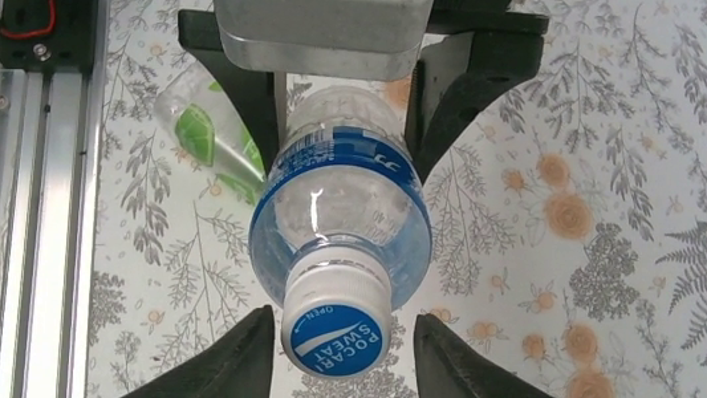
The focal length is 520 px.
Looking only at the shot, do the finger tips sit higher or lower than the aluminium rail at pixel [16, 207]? lower
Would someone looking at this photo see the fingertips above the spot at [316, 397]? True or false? true
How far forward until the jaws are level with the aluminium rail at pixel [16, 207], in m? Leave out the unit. 0.198
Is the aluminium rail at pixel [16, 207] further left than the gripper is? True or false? true
